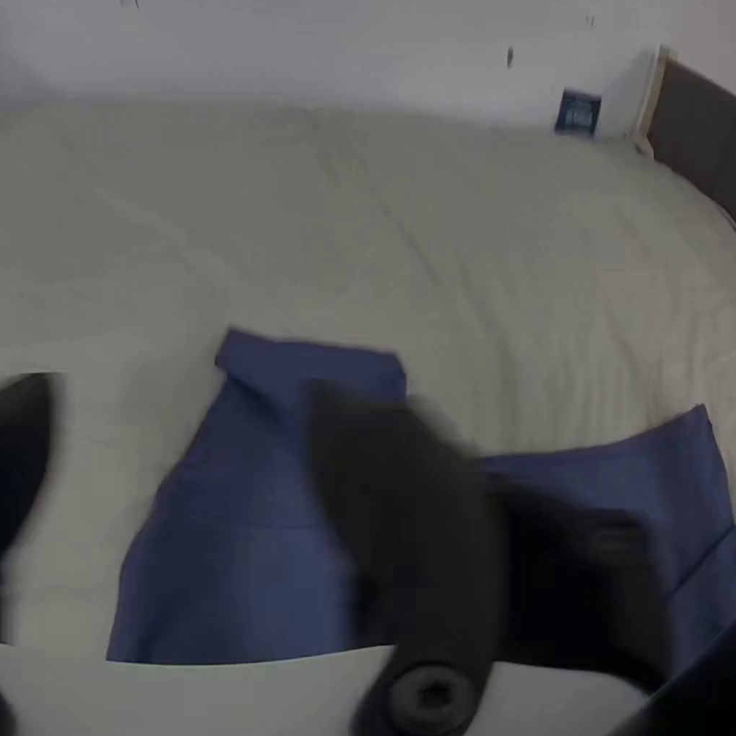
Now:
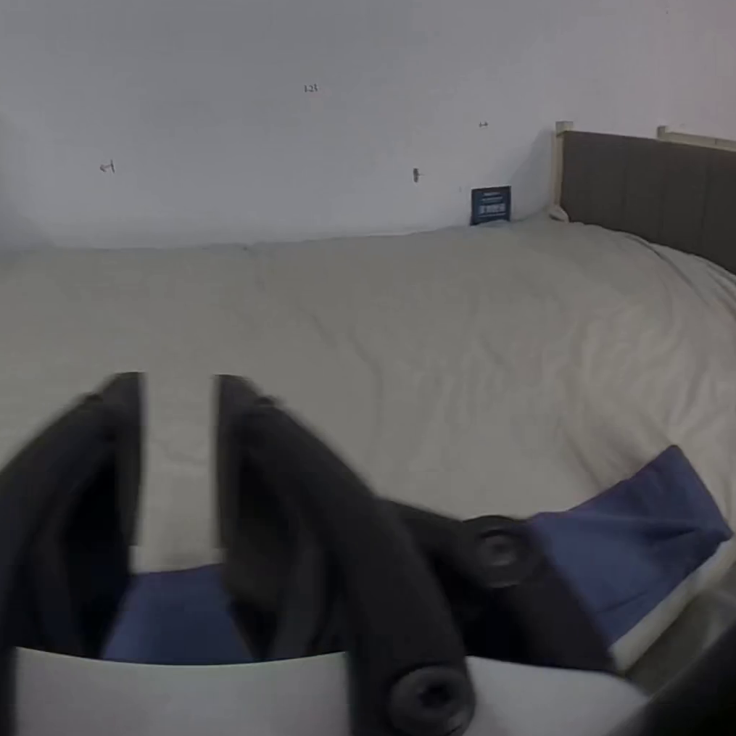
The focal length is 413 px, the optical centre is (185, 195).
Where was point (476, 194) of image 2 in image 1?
[567, 98]
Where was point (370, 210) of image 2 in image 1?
[452, 88]
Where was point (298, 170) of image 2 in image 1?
[375, 23]
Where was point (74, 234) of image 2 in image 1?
[84, 81]
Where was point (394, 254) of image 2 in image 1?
[486, 153]
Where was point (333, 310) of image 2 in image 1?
[433, 230]
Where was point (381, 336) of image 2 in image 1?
[499, 286]
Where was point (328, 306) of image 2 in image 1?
[426, 222]
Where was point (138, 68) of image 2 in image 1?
out of view
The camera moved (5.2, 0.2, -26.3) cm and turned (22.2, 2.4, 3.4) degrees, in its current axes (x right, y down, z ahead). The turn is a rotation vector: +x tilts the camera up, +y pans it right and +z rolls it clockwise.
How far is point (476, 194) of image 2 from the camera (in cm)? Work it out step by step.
Match in image 1: (567, 98)
Lens distortion: too large to triangulate
Estimated depth ~ 117.8 cm
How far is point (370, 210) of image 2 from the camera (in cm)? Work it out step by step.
Match in image 1: (452, 88)
Lens distortion: too large to triangulate
Estimated depth ~ 122.8 cm
